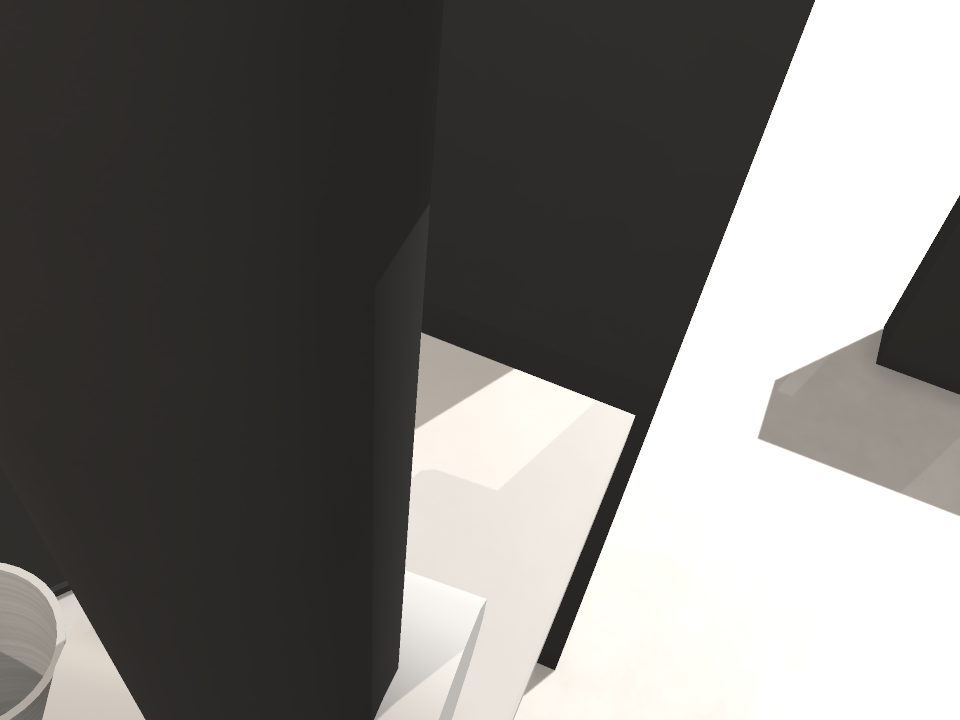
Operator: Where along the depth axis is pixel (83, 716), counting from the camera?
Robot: 34.6 cm
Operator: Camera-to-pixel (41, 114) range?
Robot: 10.9 cm
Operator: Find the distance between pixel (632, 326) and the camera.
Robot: 87.0 cm
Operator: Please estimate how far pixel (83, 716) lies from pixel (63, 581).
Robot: 21.9 cm
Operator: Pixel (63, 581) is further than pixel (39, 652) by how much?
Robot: 8.2 cm
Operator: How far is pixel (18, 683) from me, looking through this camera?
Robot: 49.0 cm
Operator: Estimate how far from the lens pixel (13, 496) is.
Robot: 57.7 cm
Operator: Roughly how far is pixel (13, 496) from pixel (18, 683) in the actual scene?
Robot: 11.8 cm
